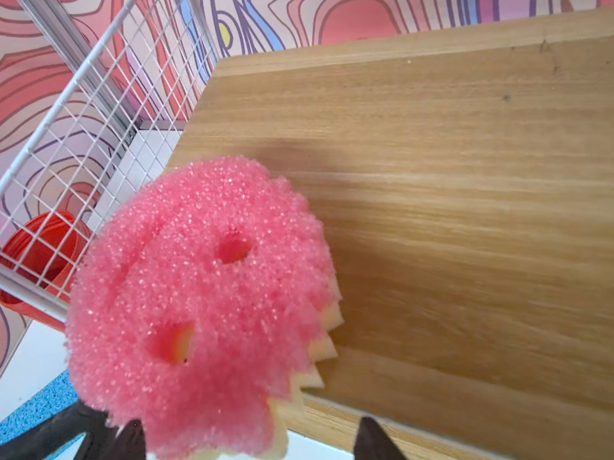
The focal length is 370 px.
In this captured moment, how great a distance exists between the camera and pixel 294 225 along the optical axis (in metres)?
0.125

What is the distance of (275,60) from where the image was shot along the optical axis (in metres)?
0.241

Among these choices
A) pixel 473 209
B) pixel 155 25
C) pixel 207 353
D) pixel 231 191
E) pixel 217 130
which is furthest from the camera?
pixel 155 25

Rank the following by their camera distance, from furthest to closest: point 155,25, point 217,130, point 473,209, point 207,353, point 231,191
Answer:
1. point 155,25
2. point 217,130
3. point 473,209
4. point 231,191
5. point 207,353

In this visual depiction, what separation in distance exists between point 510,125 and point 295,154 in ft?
0.310

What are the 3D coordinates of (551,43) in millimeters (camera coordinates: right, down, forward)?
(111, -81, 193)

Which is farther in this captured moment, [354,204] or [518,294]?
[354,204]

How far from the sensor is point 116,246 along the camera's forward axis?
0.450ft

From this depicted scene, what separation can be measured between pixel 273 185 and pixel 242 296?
0.136ft

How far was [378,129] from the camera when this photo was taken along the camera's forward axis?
19.0cm

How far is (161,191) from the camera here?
14.5cm

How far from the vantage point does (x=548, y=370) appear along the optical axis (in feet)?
0.412

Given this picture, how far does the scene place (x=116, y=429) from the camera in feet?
0.439

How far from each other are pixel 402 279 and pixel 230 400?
0.078 meters

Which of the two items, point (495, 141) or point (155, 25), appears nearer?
point (495, 141)

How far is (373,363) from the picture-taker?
13.5cm

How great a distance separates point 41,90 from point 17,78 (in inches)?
1.50

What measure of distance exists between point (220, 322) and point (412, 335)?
68 millimetres

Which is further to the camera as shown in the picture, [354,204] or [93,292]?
[354,204]

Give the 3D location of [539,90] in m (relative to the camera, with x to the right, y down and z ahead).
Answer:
(0.099, -0.057, 0.181)

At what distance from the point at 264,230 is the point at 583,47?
16.7cm

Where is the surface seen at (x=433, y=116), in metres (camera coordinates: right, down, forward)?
(0.057, -0.050, 0.187)

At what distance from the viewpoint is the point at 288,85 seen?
22.4cm
